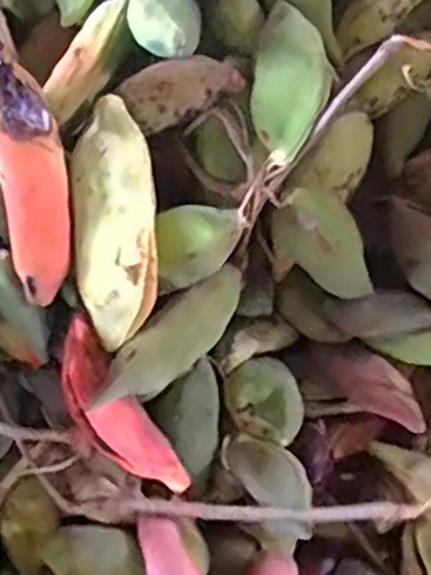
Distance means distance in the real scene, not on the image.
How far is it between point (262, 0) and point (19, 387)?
23.4 centimetres

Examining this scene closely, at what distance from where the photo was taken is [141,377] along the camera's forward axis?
0.35 metres

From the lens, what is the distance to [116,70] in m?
0.35

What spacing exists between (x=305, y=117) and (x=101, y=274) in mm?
106

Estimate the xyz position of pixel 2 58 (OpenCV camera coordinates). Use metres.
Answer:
(-0.081, -0.087, 0.293)

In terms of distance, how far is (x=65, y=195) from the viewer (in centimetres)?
31.9

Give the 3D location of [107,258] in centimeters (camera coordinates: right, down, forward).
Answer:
(-4.5, -1.2, 32.6)

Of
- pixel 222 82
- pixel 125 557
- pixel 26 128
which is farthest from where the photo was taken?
pixel 125 557

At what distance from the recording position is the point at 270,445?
38.3 cm

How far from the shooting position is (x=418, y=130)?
39.9 cm

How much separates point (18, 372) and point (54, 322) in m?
0.05

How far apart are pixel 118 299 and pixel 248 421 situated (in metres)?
0.10

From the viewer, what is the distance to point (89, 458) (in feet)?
1.23

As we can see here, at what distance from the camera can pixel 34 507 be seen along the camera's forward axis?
0.41 meters

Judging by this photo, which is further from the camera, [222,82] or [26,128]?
[222,82]

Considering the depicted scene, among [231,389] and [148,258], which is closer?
[148,258]

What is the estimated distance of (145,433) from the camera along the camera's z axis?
35.9 cm

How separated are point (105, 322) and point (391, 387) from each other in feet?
0.49

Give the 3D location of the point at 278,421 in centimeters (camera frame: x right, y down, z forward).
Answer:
(3.0, 6.4, 38.9)

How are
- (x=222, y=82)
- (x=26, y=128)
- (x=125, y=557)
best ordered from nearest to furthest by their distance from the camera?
(x=26, y=128)
(x=222, y=82)
(x=125, y=557)

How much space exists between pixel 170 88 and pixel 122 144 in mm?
35

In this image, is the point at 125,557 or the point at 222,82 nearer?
the point at 222,82

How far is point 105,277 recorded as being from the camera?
329mm
